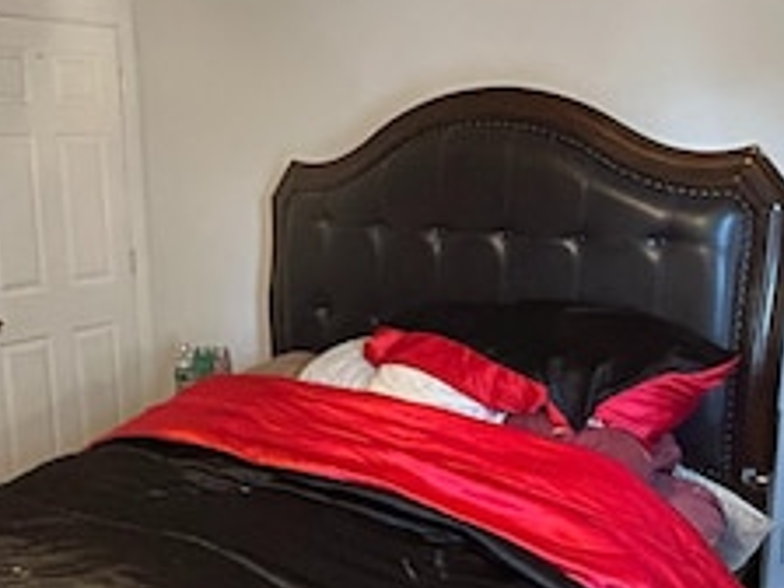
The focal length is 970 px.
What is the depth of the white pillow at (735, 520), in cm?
229.8
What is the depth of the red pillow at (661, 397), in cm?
226.0
